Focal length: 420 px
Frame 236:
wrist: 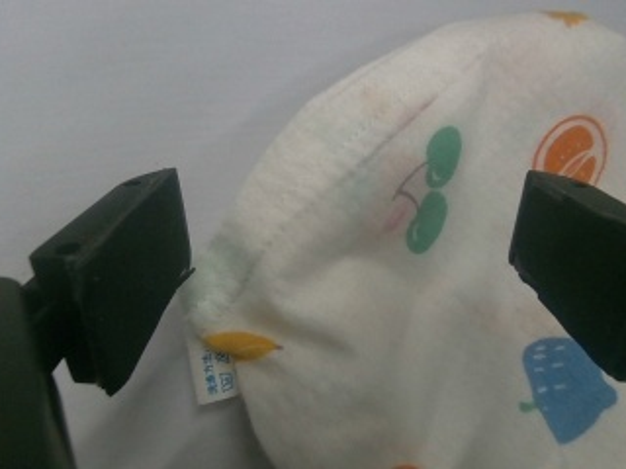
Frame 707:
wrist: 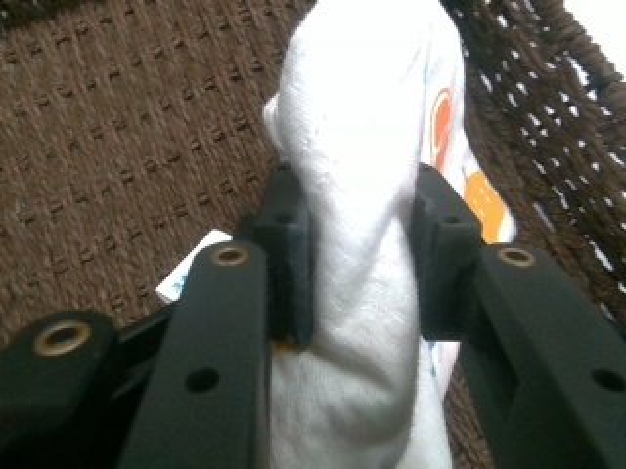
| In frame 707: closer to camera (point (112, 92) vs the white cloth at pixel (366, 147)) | the white cloth at pixel (366, 147) |
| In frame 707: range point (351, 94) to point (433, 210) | 3 cm |
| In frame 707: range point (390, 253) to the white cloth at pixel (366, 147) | 2 cm |
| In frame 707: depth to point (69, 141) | 19 cm |
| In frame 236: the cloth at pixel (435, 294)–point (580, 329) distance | 4 cm |
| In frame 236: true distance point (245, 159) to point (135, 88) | 4 cm |
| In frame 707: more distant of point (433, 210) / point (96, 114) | point (96, 114) |
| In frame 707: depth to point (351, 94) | 9 cm |
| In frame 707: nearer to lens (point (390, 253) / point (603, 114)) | point (390, 253) |
